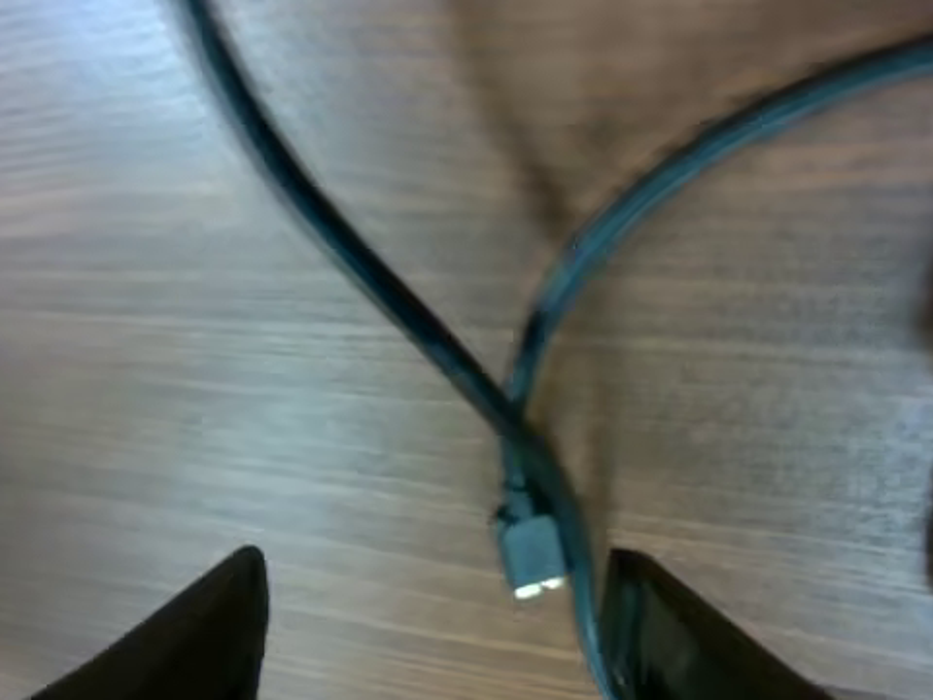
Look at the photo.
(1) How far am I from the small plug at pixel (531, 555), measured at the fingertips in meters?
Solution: about 0.053 metres
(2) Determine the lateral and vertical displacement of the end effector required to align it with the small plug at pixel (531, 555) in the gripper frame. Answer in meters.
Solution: right 0.020 metres and down 0.031 metres
